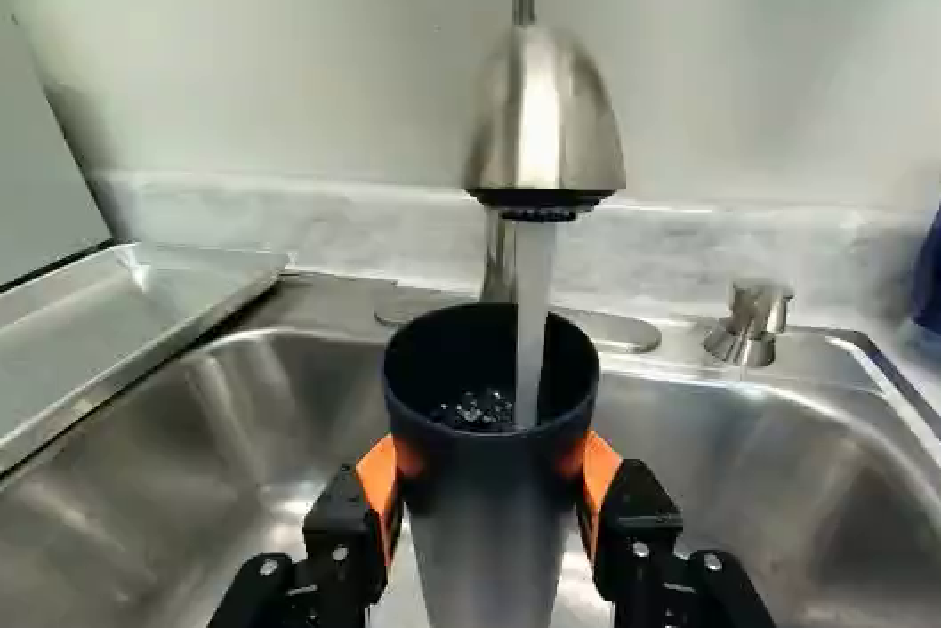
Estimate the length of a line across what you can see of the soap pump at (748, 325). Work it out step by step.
True size ~ 6.8 cm
Edge pixels: (734, 364), (766, 279)
Size in the image = sqrt((766 - 734)**2 + (364 - 279)**2) = 91 px
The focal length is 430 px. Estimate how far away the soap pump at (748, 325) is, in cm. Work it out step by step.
Distance from the camera = focal length * true size / size in the image = 430 * 6.8 / 91 = 32.1 cm
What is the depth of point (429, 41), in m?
0.37
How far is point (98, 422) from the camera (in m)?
0.30
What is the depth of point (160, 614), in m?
0.35
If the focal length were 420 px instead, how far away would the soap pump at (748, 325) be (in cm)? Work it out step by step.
Distance from the camera = focal length * true size / size in the image = 420 * 6.8 / 91 = 31.4 cm
